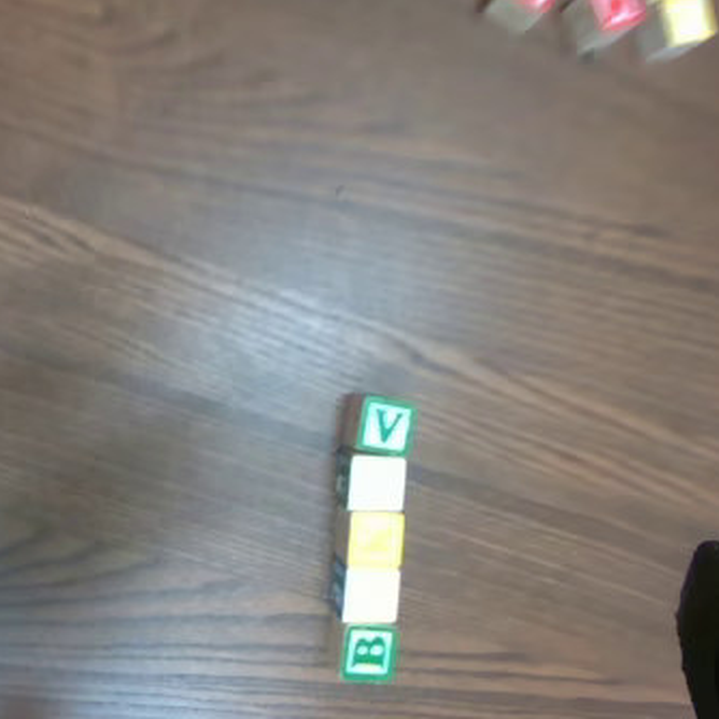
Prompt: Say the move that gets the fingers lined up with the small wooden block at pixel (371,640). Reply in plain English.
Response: 3.7 cm right and 24.3 cm down to line up with the small wooden block at pixel (371,640).

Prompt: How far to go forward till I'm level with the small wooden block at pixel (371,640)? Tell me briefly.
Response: About 19.5 cm along the axis.

